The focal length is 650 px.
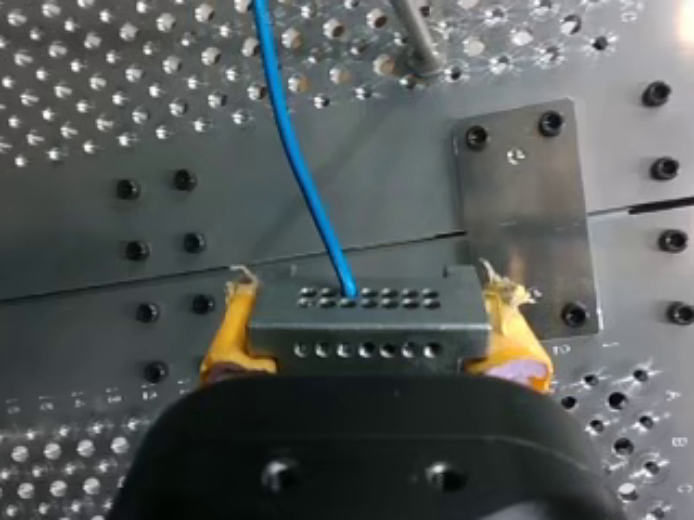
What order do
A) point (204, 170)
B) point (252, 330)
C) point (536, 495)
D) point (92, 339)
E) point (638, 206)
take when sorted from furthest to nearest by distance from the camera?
point (92, 339)
point (204, 170)
point (638, 206)
point (252, 330)
point (536, 495)

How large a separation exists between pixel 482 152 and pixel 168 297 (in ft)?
0.55

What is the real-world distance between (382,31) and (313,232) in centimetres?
9.6

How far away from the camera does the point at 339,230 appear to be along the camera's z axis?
30.2 cm

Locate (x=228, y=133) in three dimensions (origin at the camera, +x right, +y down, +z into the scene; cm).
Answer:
(-5.6, -6.0, 31.3)

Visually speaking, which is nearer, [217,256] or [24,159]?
[217,256]

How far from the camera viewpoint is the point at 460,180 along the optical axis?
11.21 inches

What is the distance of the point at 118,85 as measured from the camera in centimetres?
32.5

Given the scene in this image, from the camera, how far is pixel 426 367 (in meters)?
0.11

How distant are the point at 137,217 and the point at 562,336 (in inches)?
8.27

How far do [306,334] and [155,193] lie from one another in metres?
0.23

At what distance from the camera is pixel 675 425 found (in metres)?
0.27

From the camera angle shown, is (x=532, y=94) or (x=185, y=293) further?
(x=185, y=293)

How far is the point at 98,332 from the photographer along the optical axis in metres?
0.34

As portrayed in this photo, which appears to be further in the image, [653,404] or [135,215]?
[135,215]

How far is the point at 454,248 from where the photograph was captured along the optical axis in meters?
0.29

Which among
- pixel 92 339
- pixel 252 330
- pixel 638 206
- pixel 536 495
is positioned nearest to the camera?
pixel 536 495

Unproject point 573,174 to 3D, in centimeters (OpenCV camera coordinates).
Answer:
(9.5, -3.6, 27.1)

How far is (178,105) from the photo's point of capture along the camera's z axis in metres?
0.32

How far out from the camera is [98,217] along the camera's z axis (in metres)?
0.33

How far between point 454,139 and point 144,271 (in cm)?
16.5

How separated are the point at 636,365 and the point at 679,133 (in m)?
0.10

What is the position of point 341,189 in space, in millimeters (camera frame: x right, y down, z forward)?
(-2, -33, 301)
